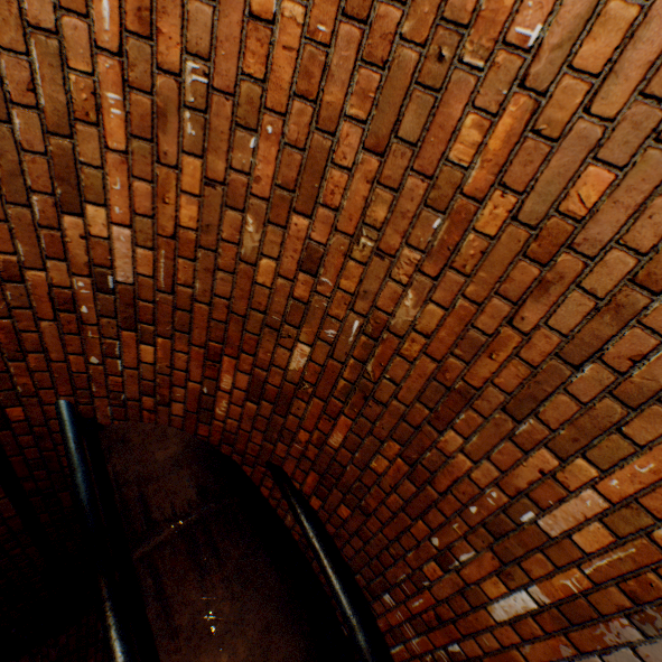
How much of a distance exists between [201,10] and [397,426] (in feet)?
5.85

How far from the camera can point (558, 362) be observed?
1222 millimetres

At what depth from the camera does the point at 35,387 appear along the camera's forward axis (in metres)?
2.12

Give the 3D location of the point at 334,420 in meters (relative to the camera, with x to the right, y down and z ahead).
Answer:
(0.02, 0.51, 2.03)

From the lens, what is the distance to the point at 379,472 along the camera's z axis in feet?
6.61

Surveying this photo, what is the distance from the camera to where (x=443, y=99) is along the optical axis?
1.09 meters

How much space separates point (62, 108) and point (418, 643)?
3.24 m

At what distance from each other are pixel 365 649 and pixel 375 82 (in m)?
2.70

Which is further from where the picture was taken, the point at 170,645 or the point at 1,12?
the point at 170,645

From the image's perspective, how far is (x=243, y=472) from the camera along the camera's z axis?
2.66 m

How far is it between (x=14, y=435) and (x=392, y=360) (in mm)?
2487

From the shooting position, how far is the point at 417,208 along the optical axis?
1281 mm

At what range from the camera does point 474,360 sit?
142 cm

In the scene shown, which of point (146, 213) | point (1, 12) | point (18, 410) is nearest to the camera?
point (1, 12)

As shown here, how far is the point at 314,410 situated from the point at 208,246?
1.05 m

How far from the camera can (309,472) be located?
94.0 inches

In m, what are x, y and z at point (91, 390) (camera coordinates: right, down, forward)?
(-1.49, 0.37, 2.23)

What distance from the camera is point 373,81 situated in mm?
1128

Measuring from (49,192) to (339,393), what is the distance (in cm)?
155

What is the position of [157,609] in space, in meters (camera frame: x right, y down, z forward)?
(-0.93, 1.50, 1.93)

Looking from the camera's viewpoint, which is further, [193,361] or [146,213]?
[193,361]

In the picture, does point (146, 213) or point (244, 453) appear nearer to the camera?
point (146, 213)

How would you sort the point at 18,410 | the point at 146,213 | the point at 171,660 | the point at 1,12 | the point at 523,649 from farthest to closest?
the point at 18,410 → the point at 171,660 → the point at 523,649 → the point at 146,213 → the point at 1,12
